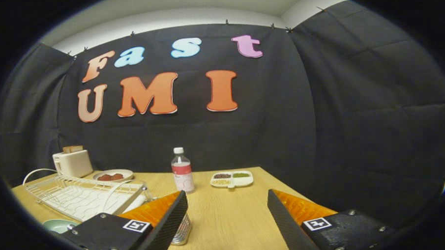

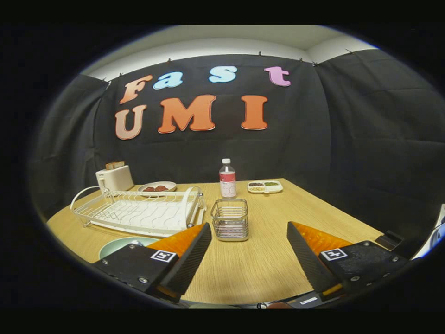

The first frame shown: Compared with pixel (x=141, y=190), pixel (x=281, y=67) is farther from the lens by 0.47 m.
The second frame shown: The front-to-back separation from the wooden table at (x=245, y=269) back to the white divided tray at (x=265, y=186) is 0.45 m.
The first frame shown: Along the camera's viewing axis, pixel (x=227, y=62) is 0.81 m out.
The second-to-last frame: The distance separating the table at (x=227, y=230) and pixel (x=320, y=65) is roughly 0.88 m.
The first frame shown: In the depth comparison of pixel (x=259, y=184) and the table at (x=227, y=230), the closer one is the table at (x=227, y=230).
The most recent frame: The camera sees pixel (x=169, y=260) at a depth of 0.07 m.
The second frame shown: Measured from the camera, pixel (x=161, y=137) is 0.85 m away.
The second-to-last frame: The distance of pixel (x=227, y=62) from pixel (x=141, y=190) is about 0.78 m.
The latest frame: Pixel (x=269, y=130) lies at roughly 0.83 m from the camera.
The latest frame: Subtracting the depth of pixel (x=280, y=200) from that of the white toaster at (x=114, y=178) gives 0.09 m.
